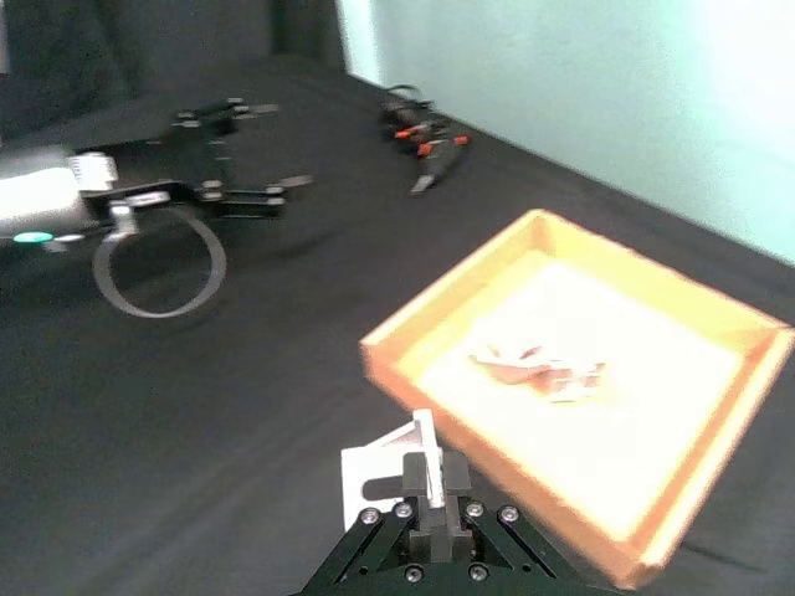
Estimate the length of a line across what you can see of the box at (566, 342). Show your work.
True size ≈ 20.6 cm
Endpoints: (466, 258), (719, 470)
Apparent size = √((719 - 466)² + (470 - 258)²) = 330 px
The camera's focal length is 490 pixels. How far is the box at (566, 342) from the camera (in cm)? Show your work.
Distance from the camera = focal length × true size / apparent size = 490 × 20.6 / 330 = 30.6 cm
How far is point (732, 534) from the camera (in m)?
0.27
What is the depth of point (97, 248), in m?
0.46
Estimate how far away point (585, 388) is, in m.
0.32
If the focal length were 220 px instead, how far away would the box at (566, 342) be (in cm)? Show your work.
Distance from the camera = focal length × true size / apparent size = 220 × 20.6 / 330 = 13.7 cm
